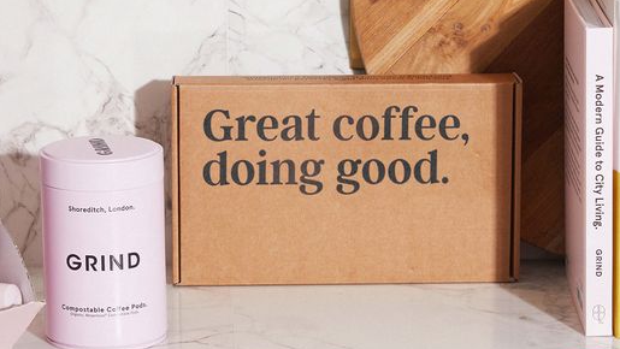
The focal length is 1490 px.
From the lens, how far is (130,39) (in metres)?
1.31

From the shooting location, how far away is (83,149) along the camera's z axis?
1144 millimetres

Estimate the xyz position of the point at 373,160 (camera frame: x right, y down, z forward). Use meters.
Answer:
(0.05, -0.01, 1.26)

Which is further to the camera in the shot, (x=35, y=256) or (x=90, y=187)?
(x=35, y=256)

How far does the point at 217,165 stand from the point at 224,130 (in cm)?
3

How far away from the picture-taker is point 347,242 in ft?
4.19

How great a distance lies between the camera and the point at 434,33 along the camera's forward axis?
4.24 feet

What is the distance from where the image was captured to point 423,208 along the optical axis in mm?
1275

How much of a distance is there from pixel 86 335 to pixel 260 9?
34 centimetres

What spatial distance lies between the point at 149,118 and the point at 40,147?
0.10 meters

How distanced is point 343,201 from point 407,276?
0.09 metres

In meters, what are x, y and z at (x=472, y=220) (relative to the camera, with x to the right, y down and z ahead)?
(0.14, 0.04, 1.28)

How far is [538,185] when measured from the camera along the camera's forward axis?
1.32 metres

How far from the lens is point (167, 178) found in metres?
1.34

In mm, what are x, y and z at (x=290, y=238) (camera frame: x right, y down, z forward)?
(-16, 55, 1276)

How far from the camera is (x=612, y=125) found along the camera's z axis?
1134mm

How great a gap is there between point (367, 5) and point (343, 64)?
0.21 feet

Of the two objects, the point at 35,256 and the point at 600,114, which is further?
the point at 35,256

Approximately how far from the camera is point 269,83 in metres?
1.27

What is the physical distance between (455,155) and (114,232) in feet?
1.03

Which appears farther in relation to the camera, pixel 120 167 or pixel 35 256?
pixel 35 256
